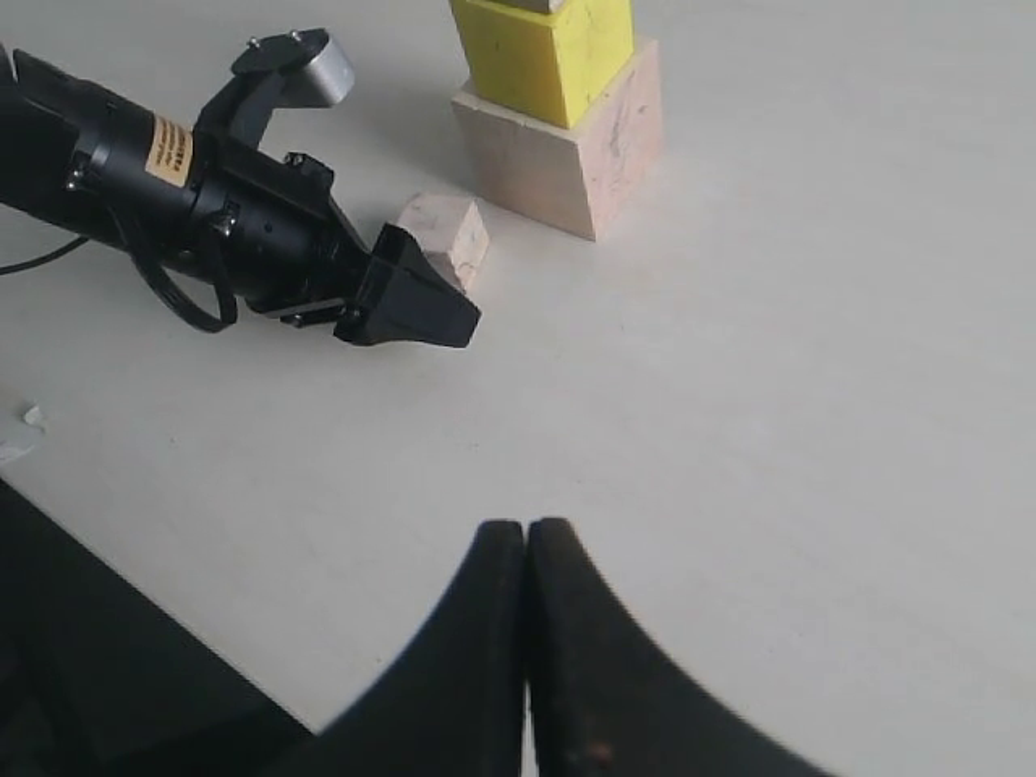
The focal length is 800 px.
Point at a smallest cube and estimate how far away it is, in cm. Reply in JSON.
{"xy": [447, 227], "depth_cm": 43.3}
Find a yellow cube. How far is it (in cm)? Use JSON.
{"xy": [541, 65], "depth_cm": 36.4}
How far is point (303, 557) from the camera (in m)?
0.40
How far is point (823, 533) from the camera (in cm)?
34.9
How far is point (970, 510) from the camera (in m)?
0.34
